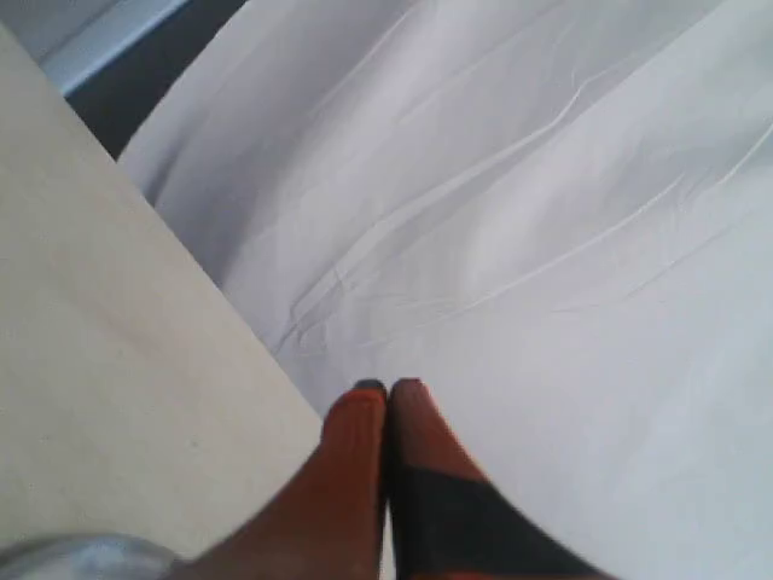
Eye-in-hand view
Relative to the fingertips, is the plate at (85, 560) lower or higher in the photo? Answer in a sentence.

The plate at (85, 560) is lower in the photo.

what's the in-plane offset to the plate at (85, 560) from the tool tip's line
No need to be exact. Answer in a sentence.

Correction is 156 mm to the left and 180 mm down.

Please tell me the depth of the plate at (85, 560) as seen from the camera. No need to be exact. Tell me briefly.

Around 310 mm.

